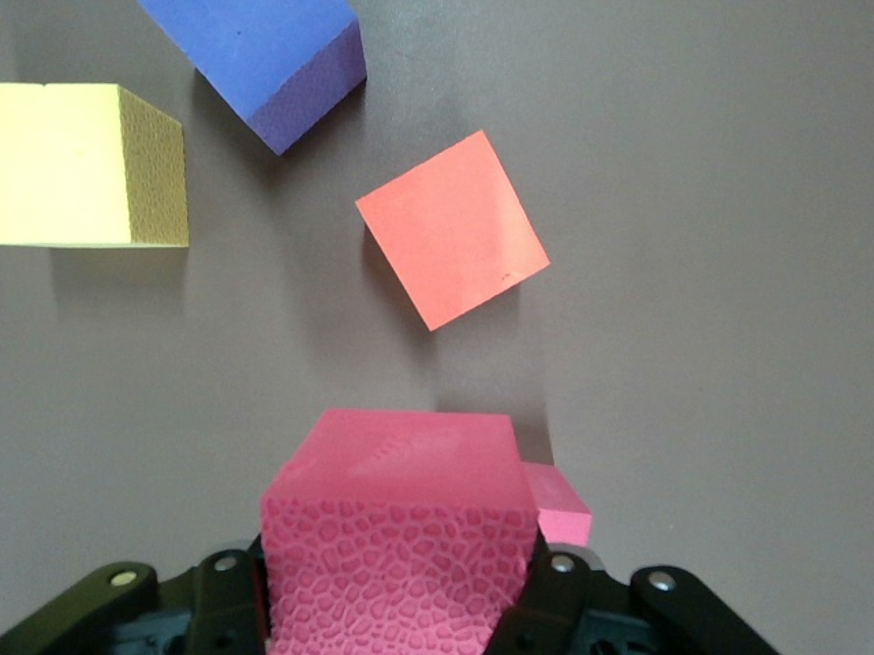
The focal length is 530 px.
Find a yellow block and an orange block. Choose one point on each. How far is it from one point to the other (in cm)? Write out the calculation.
Yellow block: at (92, 157), depth: about 20.3 cm
Orange block: at (451, 225), depth: about 21.7 cm
Offset in the image plane: about 14.2 cm
Depth offset = 21.7 - 20.3 = 1.4 cm
Total distance = sqrt(offset in the image plane^2 + depth offset^2) = sqrt(14.2^2 + 1.4^2) = 14.3 cm
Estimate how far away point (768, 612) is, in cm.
32.0
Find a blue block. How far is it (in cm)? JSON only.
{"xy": [283, 60], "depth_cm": 20.5}
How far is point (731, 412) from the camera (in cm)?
30.1
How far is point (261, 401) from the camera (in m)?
0.281
